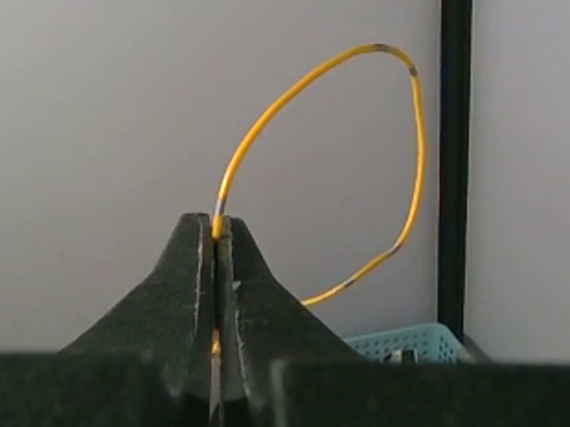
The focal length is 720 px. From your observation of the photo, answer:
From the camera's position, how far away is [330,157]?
0.988 metres

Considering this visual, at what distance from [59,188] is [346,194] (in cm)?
38.9

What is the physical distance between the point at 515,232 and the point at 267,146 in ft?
1.131

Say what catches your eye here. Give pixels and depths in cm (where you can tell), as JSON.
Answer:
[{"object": "black frame post", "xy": [455, 13], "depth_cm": 94.8}, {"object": "yellow wire", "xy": [353, 52]}]

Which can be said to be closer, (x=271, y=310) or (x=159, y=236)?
(x=271, y=310)

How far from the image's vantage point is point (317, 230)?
1023 millimetres

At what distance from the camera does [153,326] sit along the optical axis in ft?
0.287

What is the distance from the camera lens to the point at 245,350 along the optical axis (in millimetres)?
81

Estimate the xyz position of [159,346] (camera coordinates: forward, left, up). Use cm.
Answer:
(8.2, 1.4, -1.5)

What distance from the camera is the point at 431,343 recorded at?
3.632ft

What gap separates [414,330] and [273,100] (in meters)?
0.416

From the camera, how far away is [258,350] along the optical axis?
3.21 inches

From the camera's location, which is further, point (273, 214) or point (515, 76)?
point (273, 214)

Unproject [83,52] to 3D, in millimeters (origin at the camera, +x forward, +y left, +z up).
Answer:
(835, 240, 191)

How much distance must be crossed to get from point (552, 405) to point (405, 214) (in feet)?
3.423

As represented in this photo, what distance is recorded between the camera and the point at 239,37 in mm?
889

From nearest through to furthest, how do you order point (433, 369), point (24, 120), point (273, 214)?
point (433, 369) → point (24, 120) → point (273, 214)

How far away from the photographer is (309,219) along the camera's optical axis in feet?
3.323
